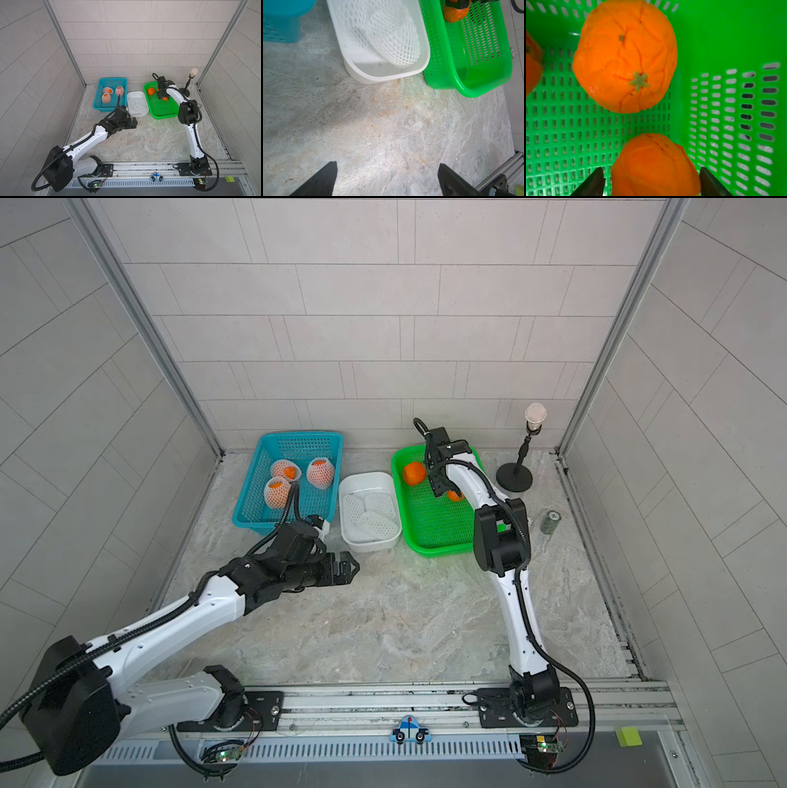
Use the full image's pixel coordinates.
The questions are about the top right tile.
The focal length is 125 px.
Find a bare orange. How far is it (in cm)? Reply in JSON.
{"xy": [656, 153], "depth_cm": 8.7}
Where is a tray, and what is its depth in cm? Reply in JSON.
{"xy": [727, 31], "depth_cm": 8.8}
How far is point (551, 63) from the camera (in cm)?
10.8
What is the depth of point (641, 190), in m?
0.075
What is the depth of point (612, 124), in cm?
12.7
